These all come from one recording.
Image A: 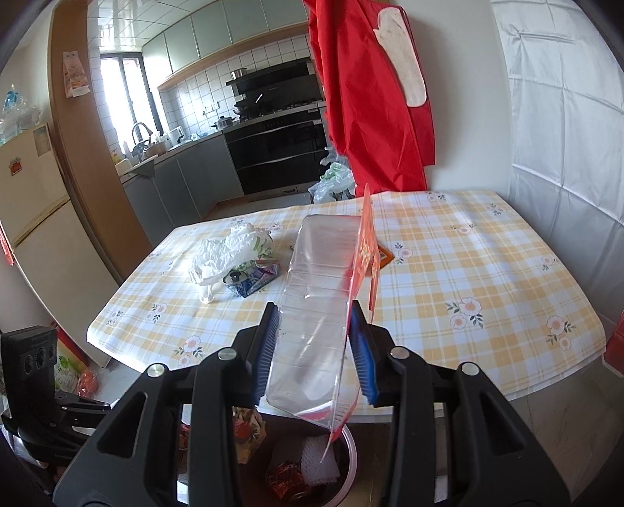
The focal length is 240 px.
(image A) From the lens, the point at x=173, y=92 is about 2148 millimetres away.
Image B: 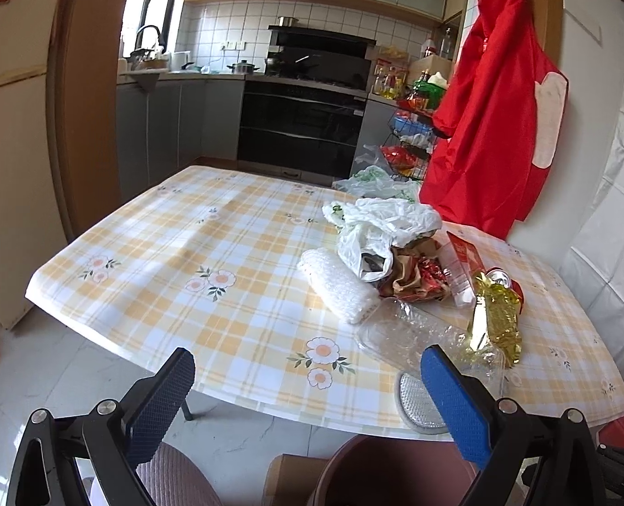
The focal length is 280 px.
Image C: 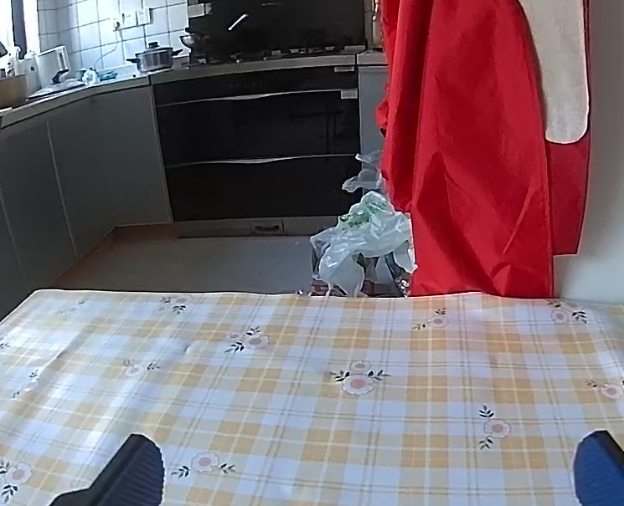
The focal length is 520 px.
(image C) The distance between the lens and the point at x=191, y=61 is 2322 millimetres.
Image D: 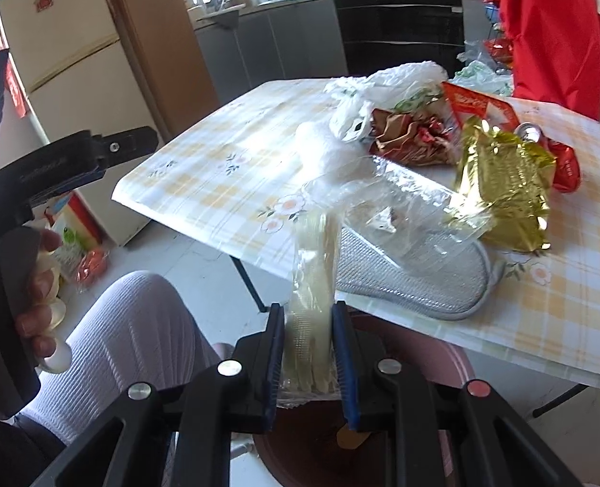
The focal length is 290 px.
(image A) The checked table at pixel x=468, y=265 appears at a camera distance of 385 millimetres.
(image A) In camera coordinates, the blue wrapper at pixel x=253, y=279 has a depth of 483 millimetres.
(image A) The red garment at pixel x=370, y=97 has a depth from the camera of 519 millimetres.
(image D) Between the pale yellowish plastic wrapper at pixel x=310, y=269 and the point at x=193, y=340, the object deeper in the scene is the point at x=193, y=340.
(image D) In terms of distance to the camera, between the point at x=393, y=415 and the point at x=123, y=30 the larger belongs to the point at x=123, y=30.
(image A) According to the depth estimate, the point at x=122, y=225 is 1102 millimetres from the camera.
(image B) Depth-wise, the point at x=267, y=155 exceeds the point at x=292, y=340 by 1794 millimetres.
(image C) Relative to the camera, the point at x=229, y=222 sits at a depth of 2386 millimetres.
